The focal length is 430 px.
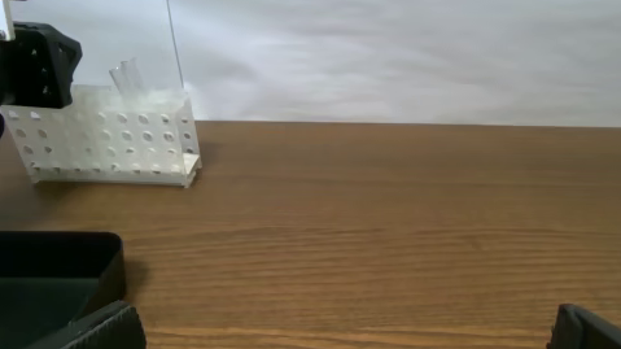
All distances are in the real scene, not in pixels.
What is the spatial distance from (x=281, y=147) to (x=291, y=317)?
29.2cm

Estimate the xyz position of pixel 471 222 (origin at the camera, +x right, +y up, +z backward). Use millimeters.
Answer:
(165, -49, -420)

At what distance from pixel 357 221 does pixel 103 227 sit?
0.811 ft

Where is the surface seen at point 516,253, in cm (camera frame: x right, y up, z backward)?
(19.2, -7.3, -37.6)

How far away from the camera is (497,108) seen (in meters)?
0.619

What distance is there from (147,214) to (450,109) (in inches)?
17.22

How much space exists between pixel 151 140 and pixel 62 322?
0.667ft

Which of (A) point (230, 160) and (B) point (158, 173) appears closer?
(B) point (158, 173)

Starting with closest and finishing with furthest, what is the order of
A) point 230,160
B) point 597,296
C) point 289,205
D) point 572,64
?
1. point 597,296
2. point 289,205
3. point 230,160
4. point 572,64

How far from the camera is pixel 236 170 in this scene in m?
0.521

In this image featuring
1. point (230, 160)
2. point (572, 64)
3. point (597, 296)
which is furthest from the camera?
point (572, 64)

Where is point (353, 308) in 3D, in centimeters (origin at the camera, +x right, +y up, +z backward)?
(3.4, -10.4, -32.5)

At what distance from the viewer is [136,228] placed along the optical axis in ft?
1.381

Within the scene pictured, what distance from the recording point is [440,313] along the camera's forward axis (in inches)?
12.48

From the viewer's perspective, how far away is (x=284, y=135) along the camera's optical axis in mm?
605

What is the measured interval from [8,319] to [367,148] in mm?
410

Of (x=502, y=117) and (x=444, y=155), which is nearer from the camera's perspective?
(x=444, y=155)

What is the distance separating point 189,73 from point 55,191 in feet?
0.771

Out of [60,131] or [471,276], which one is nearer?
[471,276]

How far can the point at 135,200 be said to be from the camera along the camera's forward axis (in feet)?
1.534

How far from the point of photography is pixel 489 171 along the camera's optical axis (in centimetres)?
51.0

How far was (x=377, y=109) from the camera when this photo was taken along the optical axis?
0.629m

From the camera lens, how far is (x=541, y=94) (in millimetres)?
604
